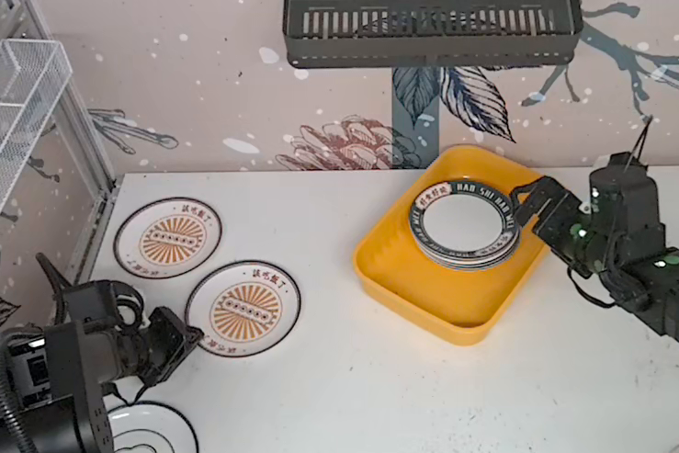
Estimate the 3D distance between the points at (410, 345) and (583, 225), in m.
0.353
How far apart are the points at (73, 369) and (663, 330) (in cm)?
52.2
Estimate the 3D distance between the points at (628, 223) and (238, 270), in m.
0.643
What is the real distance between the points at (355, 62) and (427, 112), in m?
0.280
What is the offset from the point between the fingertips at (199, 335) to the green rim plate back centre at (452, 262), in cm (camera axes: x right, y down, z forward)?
38.6, -11.0, 3.9
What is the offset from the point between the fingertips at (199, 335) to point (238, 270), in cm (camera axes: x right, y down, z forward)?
4.2, -9.5, 7.2
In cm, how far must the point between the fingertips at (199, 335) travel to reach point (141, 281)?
14.8
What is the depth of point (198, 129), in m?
1.192
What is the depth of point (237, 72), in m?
1.106
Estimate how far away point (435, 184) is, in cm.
115.0
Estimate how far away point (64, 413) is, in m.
0.521
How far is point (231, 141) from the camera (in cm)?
121.5
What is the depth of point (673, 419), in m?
0.928
